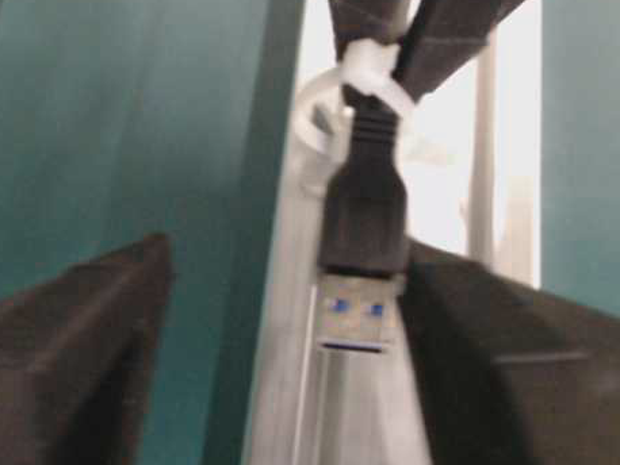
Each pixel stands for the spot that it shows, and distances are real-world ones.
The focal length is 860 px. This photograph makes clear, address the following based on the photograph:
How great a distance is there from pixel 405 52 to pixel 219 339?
0.094 m

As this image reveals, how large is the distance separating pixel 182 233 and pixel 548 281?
93 millimetres

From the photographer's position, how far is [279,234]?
0.623 feet

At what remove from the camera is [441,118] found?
20.7 centimetres

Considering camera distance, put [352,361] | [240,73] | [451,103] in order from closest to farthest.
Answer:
[352,361] < [451,103] < [240,73]

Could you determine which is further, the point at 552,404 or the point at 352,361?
the point at 352,361

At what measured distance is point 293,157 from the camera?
19.4cm

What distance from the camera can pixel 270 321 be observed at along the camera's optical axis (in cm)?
18.4

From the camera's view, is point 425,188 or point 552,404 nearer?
point 552,404

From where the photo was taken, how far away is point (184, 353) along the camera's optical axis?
0.672ft

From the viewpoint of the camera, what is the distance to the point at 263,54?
23.8 centimetres

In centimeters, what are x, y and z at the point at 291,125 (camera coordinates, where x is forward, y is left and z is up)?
(19.6, 0.4, 2.4)

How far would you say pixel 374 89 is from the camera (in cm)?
15.2

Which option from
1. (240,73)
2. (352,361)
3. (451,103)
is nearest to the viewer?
(352,361)

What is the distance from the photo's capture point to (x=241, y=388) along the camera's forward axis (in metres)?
0.203

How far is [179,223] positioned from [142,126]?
30 millimetres

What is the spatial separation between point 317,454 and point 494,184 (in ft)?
0.242

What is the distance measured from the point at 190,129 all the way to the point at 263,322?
68mm

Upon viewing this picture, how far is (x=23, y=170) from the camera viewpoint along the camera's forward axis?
0.723ft

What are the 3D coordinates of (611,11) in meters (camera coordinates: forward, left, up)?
(0.250, -0.088, 0.065)

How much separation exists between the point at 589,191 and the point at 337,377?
0.298ft

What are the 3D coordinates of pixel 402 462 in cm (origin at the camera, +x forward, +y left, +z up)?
(17.8, -1.9, -4.7)
